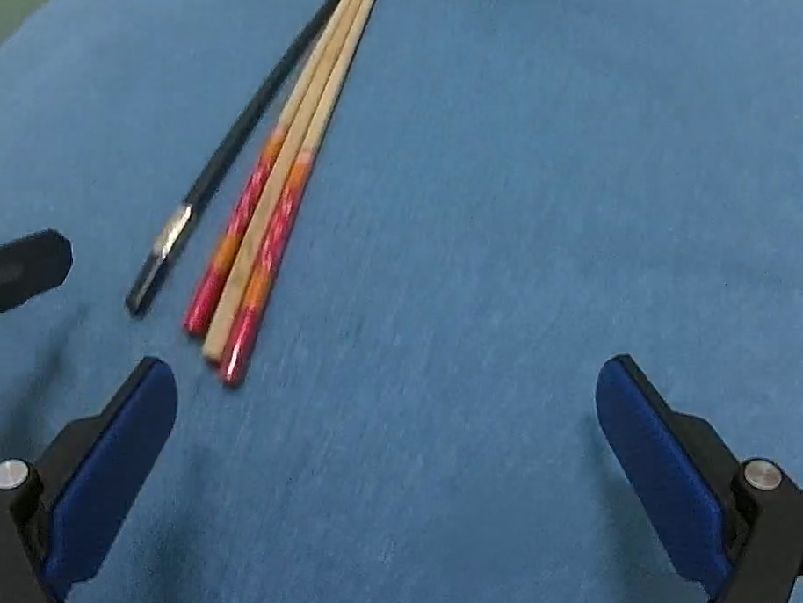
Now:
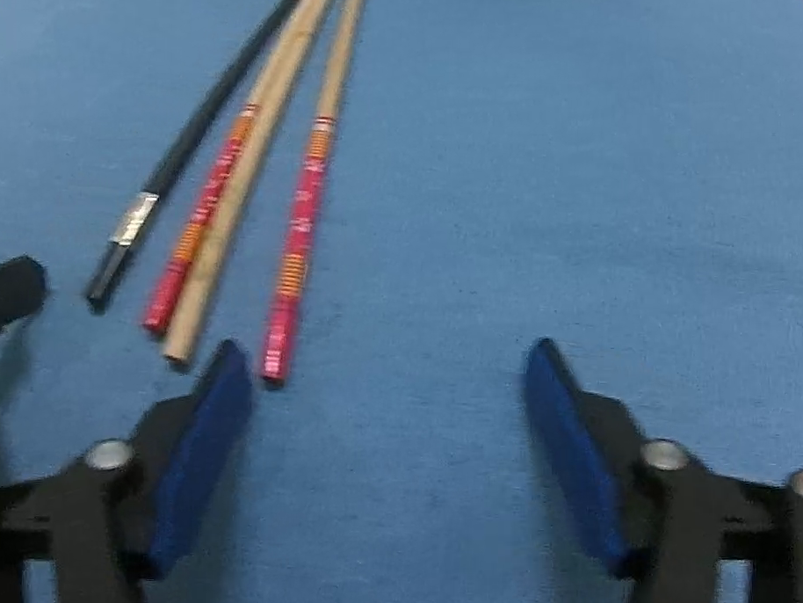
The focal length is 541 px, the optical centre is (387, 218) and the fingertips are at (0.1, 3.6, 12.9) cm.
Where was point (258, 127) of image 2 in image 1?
[289, 145]
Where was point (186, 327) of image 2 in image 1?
[223, 330]
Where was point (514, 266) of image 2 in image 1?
[536, 272]
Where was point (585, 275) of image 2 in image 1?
[604, 279]
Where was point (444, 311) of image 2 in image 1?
[468, 314]
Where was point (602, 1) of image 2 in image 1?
[619, 18]
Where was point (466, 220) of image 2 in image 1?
[489, 229]
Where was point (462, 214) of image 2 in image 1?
[485, 223]
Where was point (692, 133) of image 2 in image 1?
[708, 144]
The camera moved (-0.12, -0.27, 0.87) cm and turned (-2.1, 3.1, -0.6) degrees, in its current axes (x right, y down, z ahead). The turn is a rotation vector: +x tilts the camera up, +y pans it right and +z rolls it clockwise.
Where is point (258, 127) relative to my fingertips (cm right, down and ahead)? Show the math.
Match in image 1: (289, 145)
Lens distortion: small
Corrected for the turn = (289, 145) rotated by (2.1, -3.1, 0.6) degrees = (259, 123)
Disparity in y = 123 − 127 = -4 px, too small to triangulate
Estimated depth ≈ 17.3 cm
Right of the camera = (x − centre x) × depth / focal length = (258 − 387) × 17.3 / 541 = -4.1 cm
Down from the camera = (y − centre y) × depth / focal length = (127 − 218) × 17.3 / 541 = -2.9 cm
From the fingertips = (right, down, depth) − fingertips = (-4.1, -2.9, 17.3) − (0.1, 3.6, 12.9) = (-4.2, -6.5, 4.4) cm
Between the fingers? no
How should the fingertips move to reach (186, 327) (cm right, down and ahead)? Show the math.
Match in image 1: (223, 330)
Lens distortion: small
Corrected for the turn = (223, 330) rotated by (2.1, -3.1, 0.6) degrees = (191, 309)
Disparity in y = 309 − 327 = -18 px
Pixels from centre = 309 − 218 = 91 px
Depth = (focal length × move down − pixels from centre × move ahead) / disparity = (541 × (-0.27) − 91 × 0.87) / (-18) = (-146.07 − 79.17) / (-18) = -225.24 / (-18) = 12.5 cm
Right of the camera ≈ -4.9 cm
Down from the camera ≈ 2.7 cm
From the fingertips = (right, down, depth) − fingertips = (-4.9, 2.7, 12.5) − (0.1, 3.6, 12.9) = (-5.0, -0.9, -0.4) cm
Between the fingers? no
